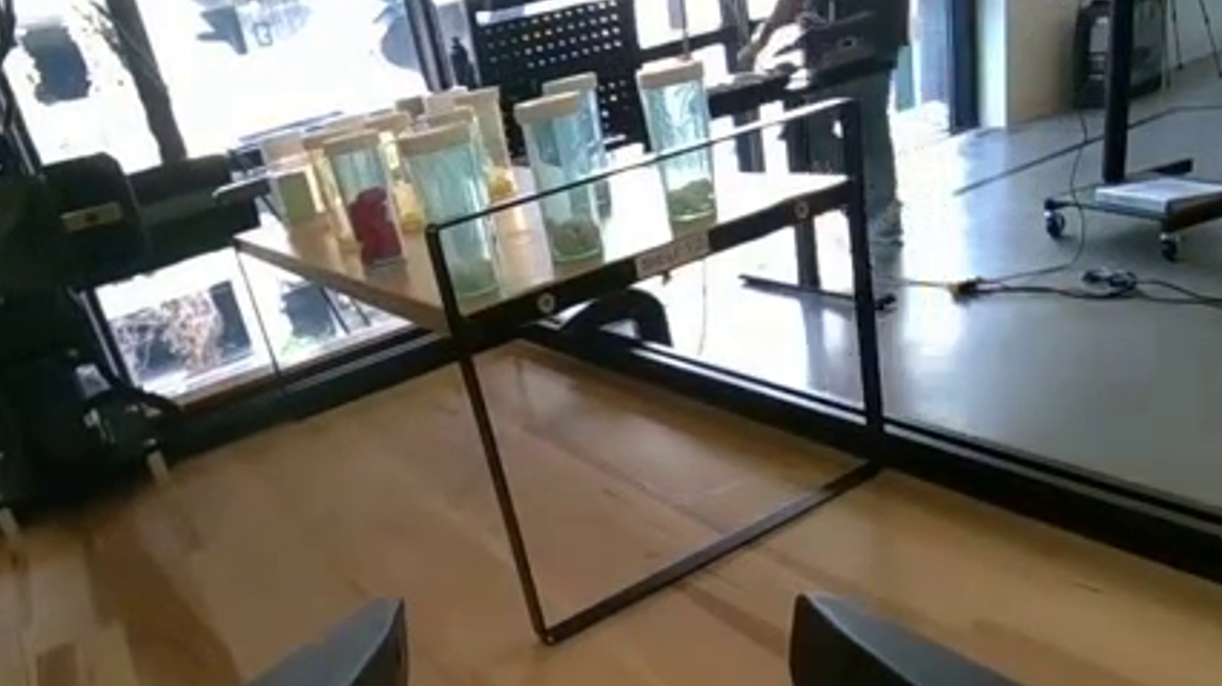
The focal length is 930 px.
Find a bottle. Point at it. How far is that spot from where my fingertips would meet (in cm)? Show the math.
Where the fingertips would meet: at (615, 628), depth: about 10.9 cm
Bottle: at (549, 116), depth: about 37.2 cm
Forward = object depth - fingertip depth = 37.2 - 10.9 = 26.3 cm
Right of the fingertips: about -0.1 cm
Down from the fingertips: about -16.0 cm
Total distance = sqrt(forward^2 + right^2 + down^2) = sqrt(26.3^2 + (-0.1)^2 + (-16.0)^2) = 30.8 cm
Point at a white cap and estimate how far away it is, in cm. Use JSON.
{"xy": [684, 70], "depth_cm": 37.1}
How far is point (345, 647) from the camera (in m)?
0.09
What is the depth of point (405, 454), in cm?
61.8
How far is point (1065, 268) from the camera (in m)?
3.04
